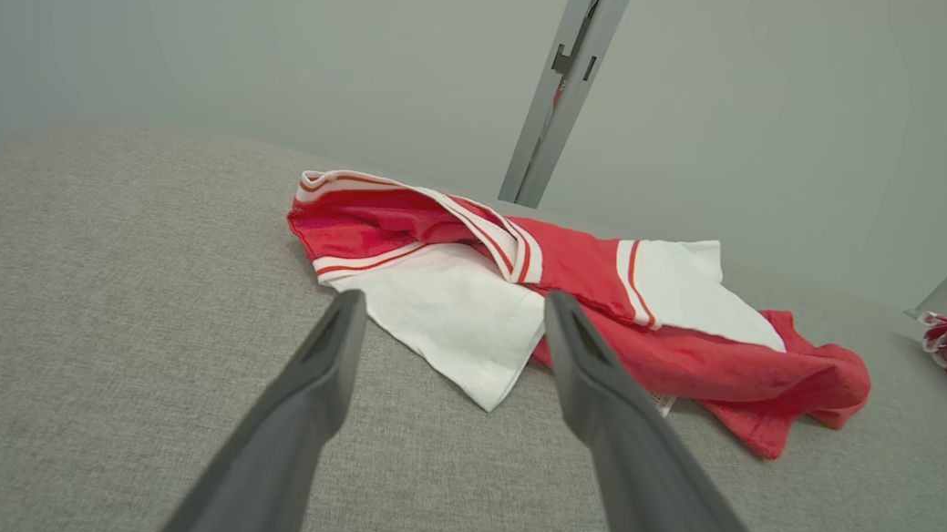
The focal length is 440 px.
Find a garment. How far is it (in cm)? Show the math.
Location: (455, 266)
Edge pixels: (315, 270), (868, 377)
Size in the image = √((868 - 315)² + (377 - 270)²) = 563 px
Real size ≈ 31.9 cm
Depth = focal length × real size / size in the image = 440 × 31.9 / 563 = 24.9 cm
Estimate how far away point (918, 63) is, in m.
0.660
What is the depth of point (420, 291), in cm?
25.2
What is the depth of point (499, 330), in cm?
23.3
